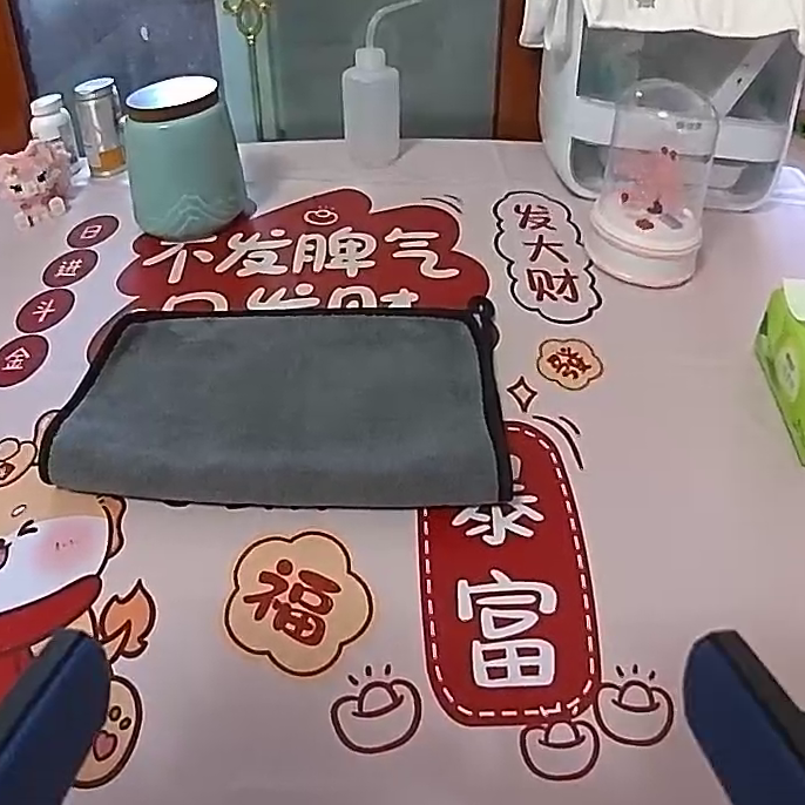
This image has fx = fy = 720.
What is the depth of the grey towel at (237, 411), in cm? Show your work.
True size ≈ 29.7 cm
Opposite edges: (58, 418), (498, 401)
Size in the image = √((498 - 58)² + (418 - 401)²) = 440 px
Distance from the camera = focal length · true size / size in the image = 720 · 29.7 / 440 = 48.6 cm
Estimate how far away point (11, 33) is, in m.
0.702
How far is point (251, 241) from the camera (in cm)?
64.8
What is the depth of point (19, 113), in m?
0.780
